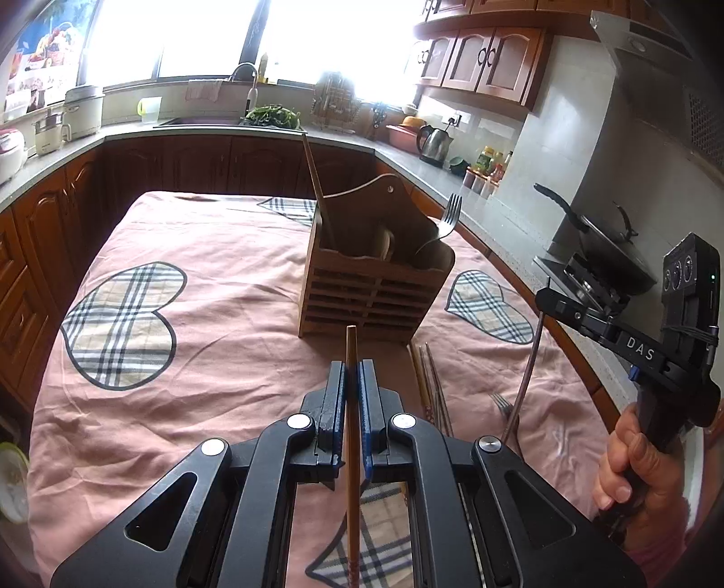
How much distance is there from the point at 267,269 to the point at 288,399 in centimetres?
20.5

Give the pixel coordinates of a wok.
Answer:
[602,249]

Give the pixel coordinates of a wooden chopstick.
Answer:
(351, 407)

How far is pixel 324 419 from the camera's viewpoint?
3.06 inches

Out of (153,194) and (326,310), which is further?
(153,194)

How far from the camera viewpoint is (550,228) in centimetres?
74.8

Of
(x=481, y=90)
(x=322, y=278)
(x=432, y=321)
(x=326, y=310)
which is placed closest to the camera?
(x=322, y=278)

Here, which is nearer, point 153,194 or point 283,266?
point 283,266

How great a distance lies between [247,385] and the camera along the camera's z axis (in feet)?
0.81

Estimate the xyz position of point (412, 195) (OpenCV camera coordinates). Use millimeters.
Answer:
(248, -392, 1014)

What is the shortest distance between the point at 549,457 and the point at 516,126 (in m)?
1.45

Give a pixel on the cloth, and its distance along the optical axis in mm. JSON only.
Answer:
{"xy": [204, 362], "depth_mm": 248}

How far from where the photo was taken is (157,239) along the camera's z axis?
376 mm

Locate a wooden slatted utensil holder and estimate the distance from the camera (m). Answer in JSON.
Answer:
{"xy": [376, 290], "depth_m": 0.286}

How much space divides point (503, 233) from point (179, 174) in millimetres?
1398

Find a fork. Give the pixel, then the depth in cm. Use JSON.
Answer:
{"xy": [500, 400], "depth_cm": 30.5}

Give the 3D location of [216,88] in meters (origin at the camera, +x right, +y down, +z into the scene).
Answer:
(-0.808, -1.279, 1.219)

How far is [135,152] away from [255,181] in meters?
0.67

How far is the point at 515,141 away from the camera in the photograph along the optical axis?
1.05 meters

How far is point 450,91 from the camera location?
114.9 centimetres

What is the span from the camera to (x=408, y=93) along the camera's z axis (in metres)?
1.70

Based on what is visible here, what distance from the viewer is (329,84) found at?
4.246ft
